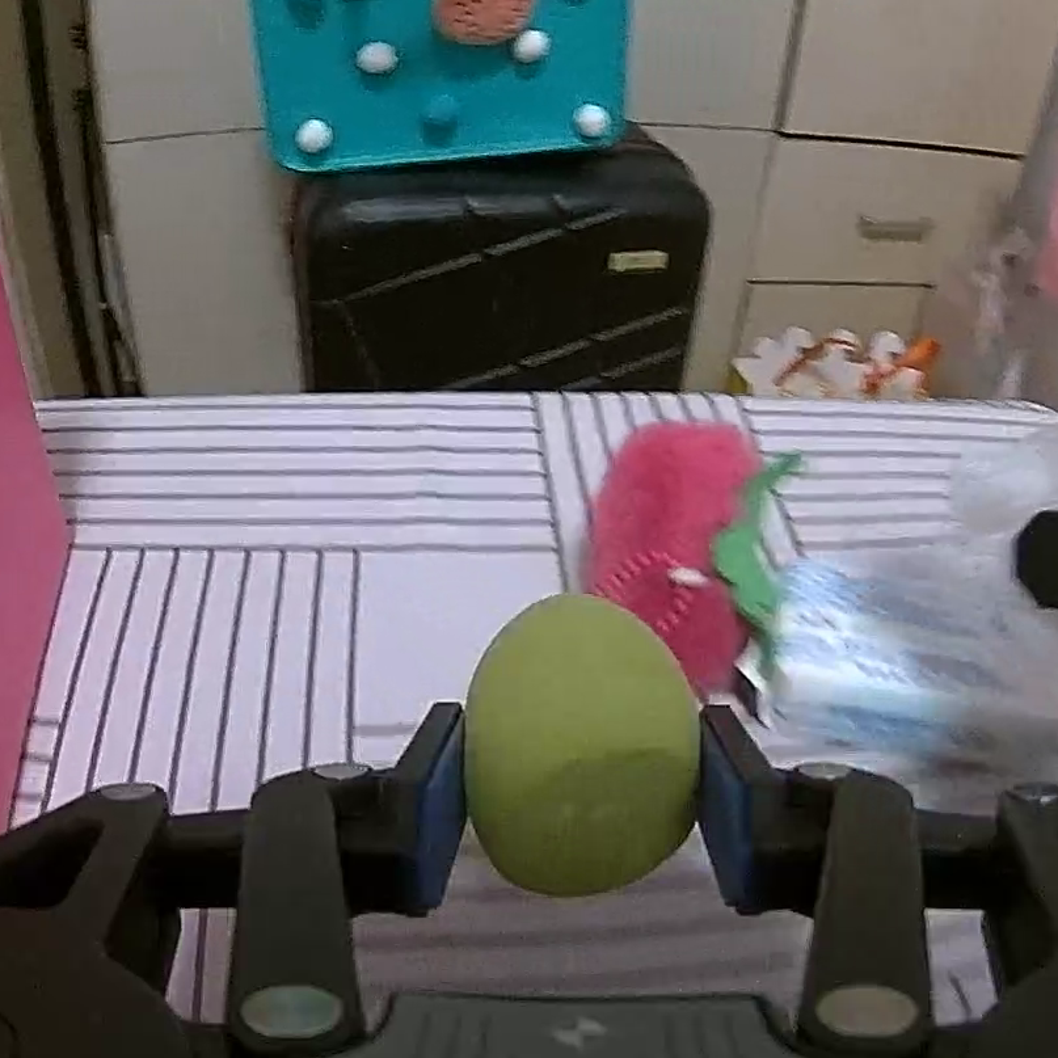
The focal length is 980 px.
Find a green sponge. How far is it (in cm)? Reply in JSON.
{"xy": [580, 705], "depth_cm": 13.3}
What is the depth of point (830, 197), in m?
1.049
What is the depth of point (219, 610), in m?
0.240
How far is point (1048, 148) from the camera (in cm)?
101.0
